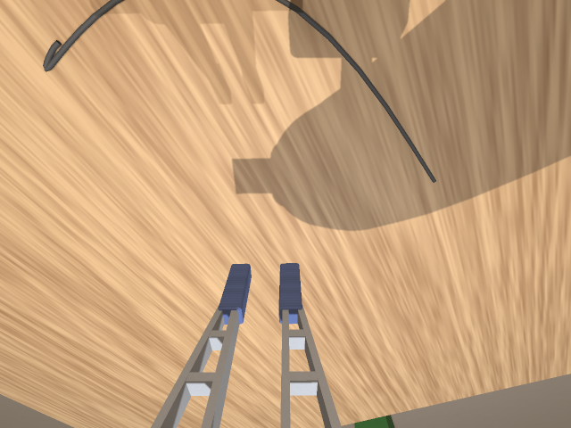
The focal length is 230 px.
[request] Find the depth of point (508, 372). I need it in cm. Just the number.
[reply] 35
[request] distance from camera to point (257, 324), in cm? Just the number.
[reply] 30
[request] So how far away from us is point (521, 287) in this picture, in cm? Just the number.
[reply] 27
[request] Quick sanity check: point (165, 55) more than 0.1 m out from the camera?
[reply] Yes
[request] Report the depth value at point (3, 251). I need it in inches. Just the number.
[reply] 10
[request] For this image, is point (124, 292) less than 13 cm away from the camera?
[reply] No
